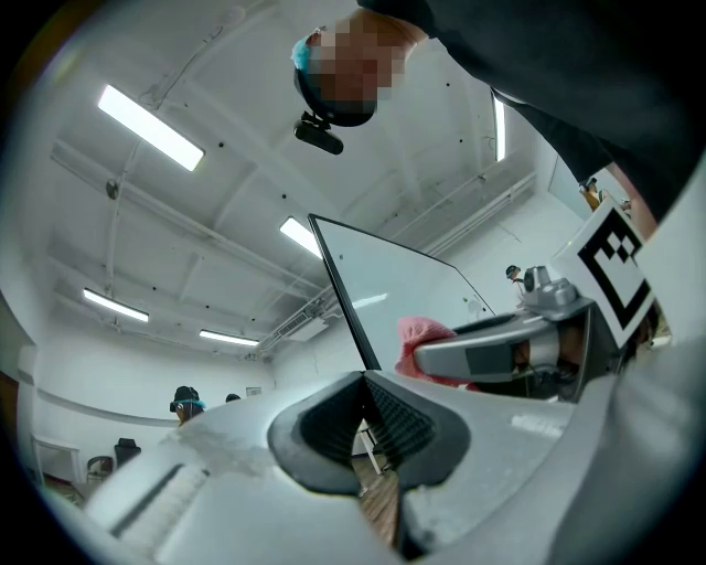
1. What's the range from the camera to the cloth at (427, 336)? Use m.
0.136 metres
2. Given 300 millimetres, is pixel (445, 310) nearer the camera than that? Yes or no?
no
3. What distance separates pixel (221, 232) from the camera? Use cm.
190.6 centimetres
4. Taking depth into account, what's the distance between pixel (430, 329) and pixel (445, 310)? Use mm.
475 millimetres
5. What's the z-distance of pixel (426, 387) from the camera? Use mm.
79 millimetres
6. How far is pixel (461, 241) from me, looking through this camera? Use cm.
298.3 centimetres
